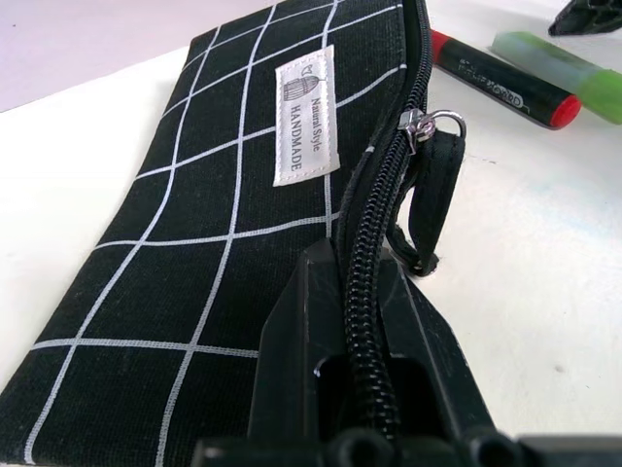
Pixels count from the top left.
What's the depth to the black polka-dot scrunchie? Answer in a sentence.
There isn't a black polka-dot scrunchie in this view.

